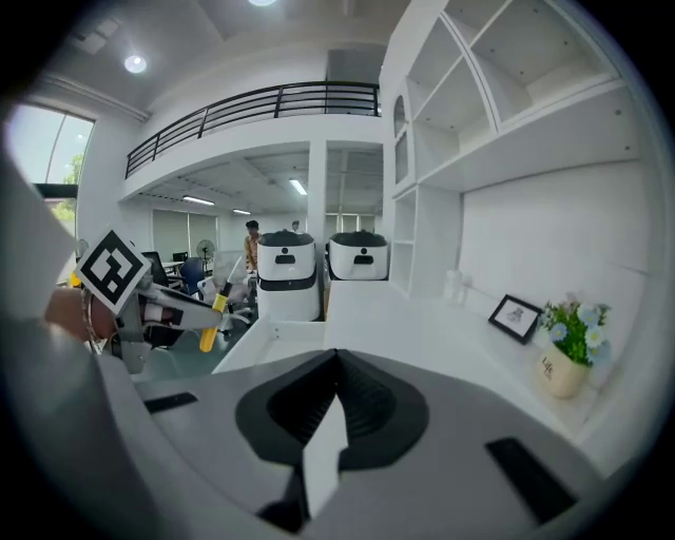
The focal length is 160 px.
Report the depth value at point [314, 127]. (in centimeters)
around 173.7 cm
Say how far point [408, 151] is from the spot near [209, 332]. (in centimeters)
around 90.2 cm
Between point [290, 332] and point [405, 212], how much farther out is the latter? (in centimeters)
around 29.4 cm
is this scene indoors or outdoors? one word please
indoors
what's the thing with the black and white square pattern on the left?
it's a square marker tag, like the kind used for visual tracking.
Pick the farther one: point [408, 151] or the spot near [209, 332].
point [408, 151]
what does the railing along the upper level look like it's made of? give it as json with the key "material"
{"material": "metal"}
